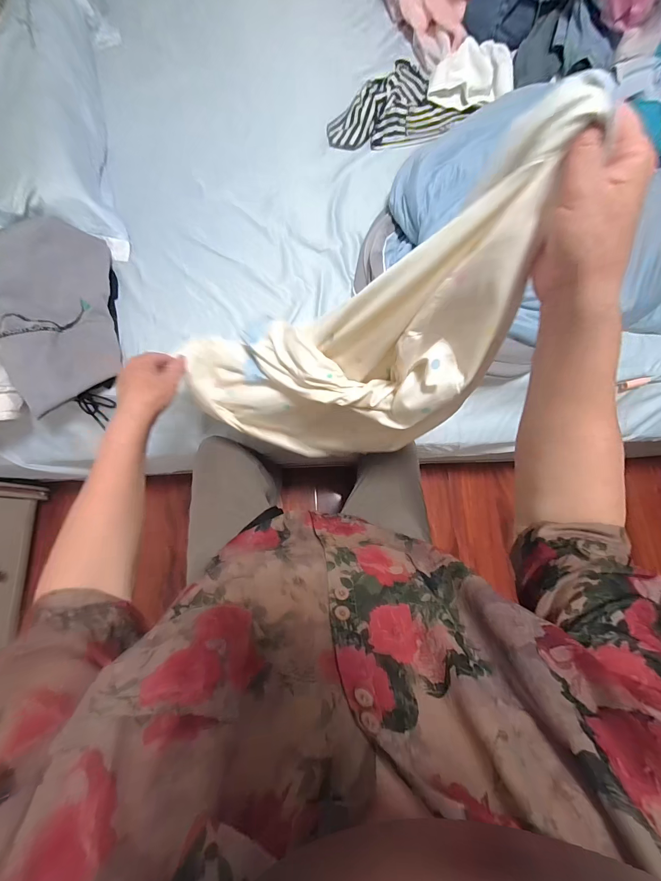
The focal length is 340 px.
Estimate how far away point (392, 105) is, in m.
0.786
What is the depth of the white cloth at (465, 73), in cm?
82.2
